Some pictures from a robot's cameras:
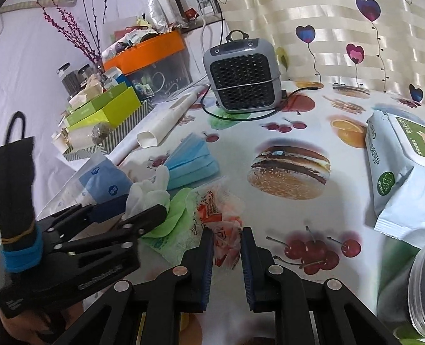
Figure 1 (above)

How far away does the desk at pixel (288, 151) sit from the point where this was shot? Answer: 23.0 centimetres
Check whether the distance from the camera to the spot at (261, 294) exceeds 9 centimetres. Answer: nope
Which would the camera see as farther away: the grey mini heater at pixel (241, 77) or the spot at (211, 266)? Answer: the grey mini heater at pixel (241, 77)
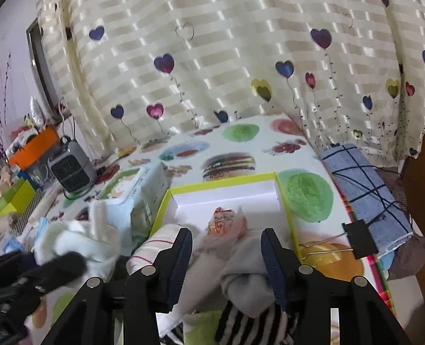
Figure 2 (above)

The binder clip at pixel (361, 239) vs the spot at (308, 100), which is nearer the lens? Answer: the binder clip at pixel (361, 239)
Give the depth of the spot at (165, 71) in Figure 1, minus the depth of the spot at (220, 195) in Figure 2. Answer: 30.0 centimetres
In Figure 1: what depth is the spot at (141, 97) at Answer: 58.3 centimetres
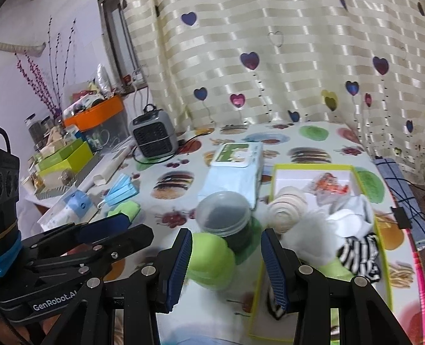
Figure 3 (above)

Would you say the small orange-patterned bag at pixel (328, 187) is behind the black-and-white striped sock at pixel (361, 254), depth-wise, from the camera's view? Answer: yep
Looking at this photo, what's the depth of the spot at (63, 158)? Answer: 55.1 centimetres
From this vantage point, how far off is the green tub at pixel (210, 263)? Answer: 17.5 centimetres
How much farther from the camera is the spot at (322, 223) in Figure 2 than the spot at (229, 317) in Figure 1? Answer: 7.4 centimetres
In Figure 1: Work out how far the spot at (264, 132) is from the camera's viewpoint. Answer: 27.5 centimetres
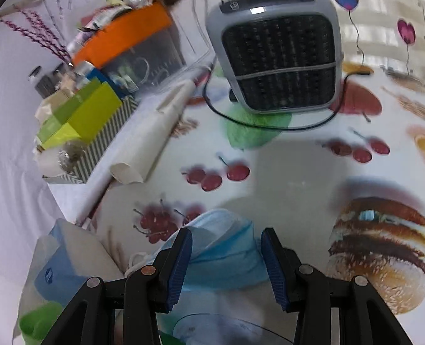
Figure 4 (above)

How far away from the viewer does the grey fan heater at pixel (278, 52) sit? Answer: 13.0 centimetres
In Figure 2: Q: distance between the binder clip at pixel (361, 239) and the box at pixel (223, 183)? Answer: 18.8 centimetres
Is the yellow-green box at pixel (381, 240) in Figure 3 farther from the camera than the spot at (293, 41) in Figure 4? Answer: yep
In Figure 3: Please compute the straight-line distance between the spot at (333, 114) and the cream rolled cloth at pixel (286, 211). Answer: 52.0 centimetres
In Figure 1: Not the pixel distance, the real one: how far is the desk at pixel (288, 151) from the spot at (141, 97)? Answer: 53.9 centimetres
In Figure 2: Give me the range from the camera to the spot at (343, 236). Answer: 16.7 centimetres
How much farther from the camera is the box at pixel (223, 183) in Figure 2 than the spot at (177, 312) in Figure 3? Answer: 6.9 centimetres
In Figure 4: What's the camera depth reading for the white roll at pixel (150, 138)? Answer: 21.5 centimetres
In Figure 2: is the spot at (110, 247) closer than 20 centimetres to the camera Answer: yep
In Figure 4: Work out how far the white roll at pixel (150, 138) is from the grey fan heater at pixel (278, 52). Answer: 16.4 centimetres
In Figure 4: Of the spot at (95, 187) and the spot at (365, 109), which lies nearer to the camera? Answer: the spot at (365, 109)
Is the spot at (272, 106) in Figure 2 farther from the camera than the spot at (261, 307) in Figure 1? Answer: yep
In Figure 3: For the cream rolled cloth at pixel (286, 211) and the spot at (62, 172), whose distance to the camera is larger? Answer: the spot at (62, 172)
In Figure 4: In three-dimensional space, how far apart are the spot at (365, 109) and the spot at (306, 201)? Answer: 14.1 centimetres
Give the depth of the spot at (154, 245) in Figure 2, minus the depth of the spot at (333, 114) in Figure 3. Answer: -37.3 centimetres
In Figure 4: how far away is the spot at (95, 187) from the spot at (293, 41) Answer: 33.1 centimetres
